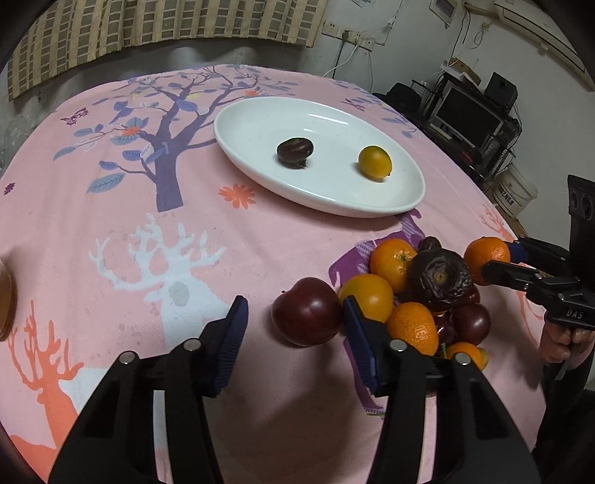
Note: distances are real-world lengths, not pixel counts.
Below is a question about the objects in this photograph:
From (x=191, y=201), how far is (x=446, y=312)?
0.227 metres

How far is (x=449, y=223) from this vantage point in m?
0.256

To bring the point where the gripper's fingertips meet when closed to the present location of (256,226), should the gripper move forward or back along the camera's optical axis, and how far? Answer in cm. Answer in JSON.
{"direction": "forward", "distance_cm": 4.4}

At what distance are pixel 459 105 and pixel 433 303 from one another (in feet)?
5.234

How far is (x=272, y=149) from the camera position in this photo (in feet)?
0.794

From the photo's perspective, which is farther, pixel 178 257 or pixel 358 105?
pixel 358 105

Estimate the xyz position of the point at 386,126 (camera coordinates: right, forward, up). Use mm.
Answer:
(196, 414, 253)

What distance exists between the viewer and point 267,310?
13.9cm

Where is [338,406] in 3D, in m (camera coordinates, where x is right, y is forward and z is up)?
(0.026, 0.110, -0.096)

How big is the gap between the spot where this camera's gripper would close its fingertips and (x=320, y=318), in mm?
23

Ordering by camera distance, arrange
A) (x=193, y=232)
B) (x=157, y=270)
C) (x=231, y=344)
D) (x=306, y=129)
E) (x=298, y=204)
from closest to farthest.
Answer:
(x=231, y=344) < (x=157, y=270) < (x=193, y=232) < (x=298, y=204) < (x=306, y=129)

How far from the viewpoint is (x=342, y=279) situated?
16.6 centimetres

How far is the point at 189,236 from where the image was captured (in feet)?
0.508

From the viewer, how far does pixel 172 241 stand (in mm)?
149

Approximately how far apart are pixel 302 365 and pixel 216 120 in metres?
0.232

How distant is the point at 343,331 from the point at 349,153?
23.2 cm

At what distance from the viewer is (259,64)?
0.801 metres

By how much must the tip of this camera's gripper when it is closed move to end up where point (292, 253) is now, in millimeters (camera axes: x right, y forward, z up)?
(-1, 37, 29)

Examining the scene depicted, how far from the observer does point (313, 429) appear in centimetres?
9.9

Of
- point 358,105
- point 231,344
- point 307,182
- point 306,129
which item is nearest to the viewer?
point 231,344

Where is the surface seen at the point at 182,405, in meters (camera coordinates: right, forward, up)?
(-0.032, 0.047, -0.045)

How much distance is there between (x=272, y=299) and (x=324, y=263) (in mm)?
49

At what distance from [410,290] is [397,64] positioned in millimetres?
1507

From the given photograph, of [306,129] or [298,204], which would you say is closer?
[298,204]

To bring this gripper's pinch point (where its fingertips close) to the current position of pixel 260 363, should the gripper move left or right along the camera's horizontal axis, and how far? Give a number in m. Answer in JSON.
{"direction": "left", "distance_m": 0.019}

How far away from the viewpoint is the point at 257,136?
0.252 m

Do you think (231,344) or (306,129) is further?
(306,129)
